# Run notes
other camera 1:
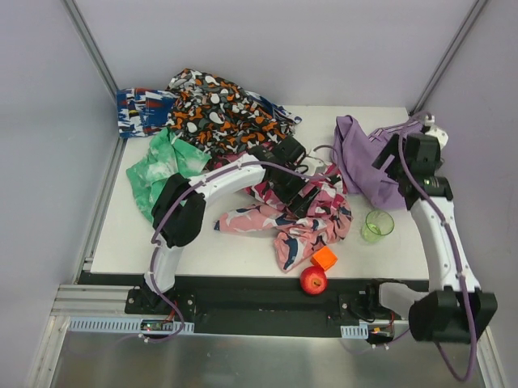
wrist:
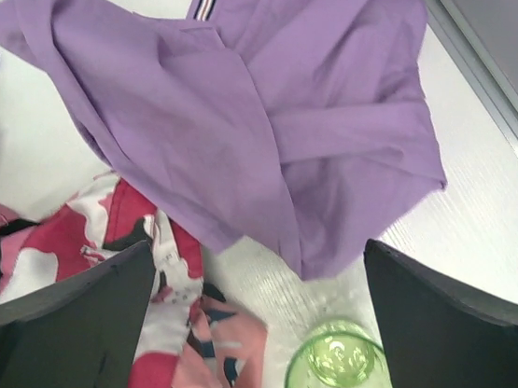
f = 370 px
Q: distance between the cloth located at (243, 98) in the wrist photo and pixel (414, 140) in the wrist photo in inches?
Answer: ~5.5 inches.
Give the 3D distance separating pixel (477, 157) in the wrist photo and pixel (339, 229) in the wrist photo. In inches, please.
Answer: ~6.0 inches.
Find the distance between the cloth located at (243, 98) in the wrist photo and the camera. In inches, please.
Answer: ~11.8 inches.
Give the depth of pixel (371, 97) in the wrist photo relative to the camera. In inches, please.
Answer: ~11.8 inches.
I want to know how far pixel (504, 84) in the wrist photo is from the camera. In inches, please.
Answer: ~13.4 inches.
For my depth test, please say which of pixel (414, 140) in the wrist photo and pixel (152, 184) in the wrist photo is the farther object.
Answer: Pixel (152, 184) in the wrist photo.
